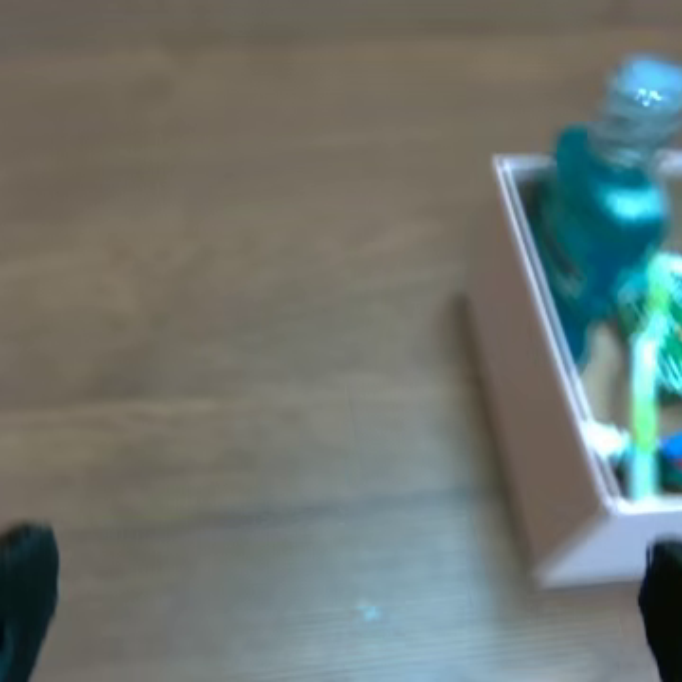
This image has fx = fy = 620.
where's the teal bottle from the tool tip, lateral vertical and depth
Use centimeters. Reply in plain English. In the tool frame, the teal bottle is offset from the fingertips by 10.9 cm to the right, 0.5 cm up and 18.4 cm forward.
